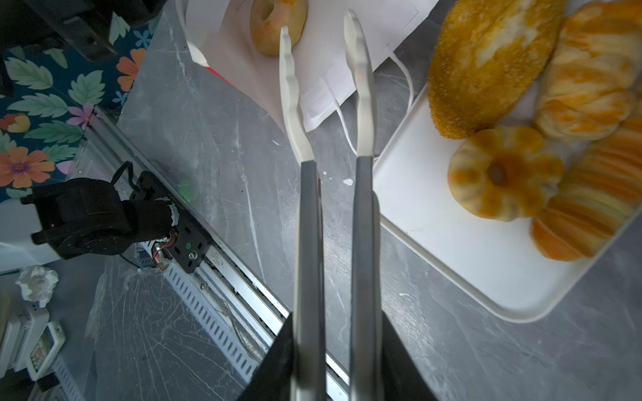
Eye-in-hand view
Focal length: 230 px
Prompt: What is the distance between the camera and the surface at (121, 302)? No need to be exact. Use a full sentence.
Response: From where the picture was taken, the surface at (121, 302) is about 0.44 meters away.

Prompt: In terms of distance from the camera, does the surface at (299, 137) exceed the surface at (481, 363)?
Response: no

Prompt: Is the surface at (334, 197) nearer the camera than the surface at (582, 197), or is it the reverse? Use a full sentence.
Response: Of the surface at (334, 197) and the surface at (582, 197), the camera is closer to the surface at (582, 197).

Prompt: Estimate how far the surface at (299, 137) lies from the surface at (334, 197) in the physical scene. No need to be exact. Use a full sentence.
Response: The 3D distance between the surface at (334, 197) and the surface at (299, 137) comes to 0.21 meters.

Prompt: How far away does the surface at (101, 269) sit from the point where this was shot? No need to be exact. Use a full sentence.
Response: The camera is separated from the surface at (101, 269) by 0.46 meters.

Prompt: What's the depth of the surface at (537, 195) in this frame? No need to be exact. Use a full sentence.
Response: The range from the camera to the surface at (537, 195) is 0.20 meters.

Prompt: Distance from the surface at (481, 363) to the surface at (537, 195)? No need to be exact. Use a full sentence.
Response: Measured in 3D, the distance from the surface at (537, 195) to the surface at (481, 363) is 0.18 meters.

